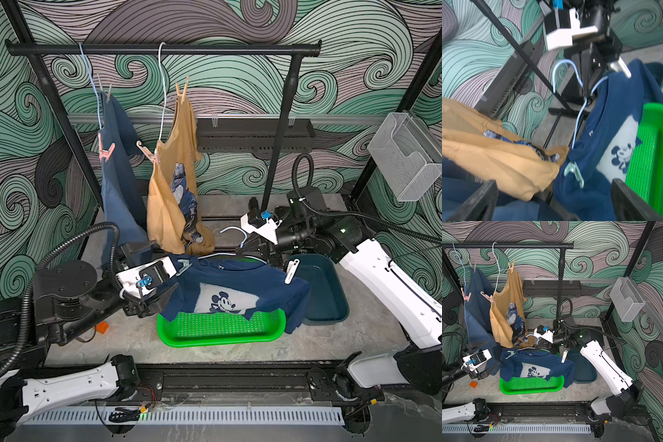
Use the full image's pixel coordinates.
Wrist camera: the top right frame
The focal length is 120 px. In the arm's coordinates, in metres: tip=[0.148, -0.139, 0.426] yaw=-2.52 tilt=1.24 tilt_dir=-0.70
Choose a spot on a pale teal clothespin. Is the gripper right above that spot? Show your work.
Pale teal clothespin: pixel (578, 175)
Going straight down, the gripper lands at: (640, 210)
Offset right in the picture ≈ -0.063 m
Offset up in the picture ≈ 0.049 m
Picture right, in the arm's axes = (cos(yaw), sin(yaw)) = (cos(-2.52), sin(-2.52)) = (-0.813, -0.582)
Picture up, in the arm's axes = (-sin(yaw), cos(yaw)) = (0.582, -0.813)
Move = offset right × picture right + offset up × picture up = -0.063 × (-0.813, -0.582) + 0.049 × (0.582, -0.813) = (0.080, -0.003) m
New position = tip + move = (0.148, -0.139) + (0.080, -0.003) = (0.228, -0.142) m
Distance to move = √(0.080² + (-0.003)²) = 0.080 m
Lined up (within 0.02 m)? 0.080 ≥ 0.02, so no
